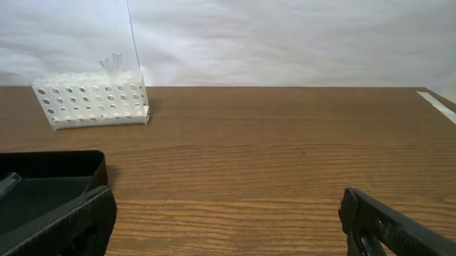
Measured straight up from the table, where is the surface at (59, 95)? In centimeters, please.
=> 6.6 cm
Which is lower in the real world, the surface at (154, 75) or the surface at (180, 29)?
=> the surface at (154, 75)
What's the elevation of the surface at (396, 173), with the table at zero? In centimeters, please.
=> 0.0 cm
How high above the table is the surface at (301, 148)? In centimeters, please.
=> 0.0 cm
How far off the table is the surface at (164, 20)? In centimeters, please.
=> 16.4 cm
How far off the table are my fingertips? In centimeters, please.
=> 16.9 cm
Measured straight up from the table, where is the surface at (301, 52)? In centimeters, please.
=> 9.4 cm
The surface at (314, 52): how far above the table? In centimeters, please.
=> 9.4 cm
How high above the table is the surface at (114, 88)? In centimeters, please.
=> 7.7 cm
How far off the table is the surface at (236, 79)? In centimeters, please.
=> 2.3 cm
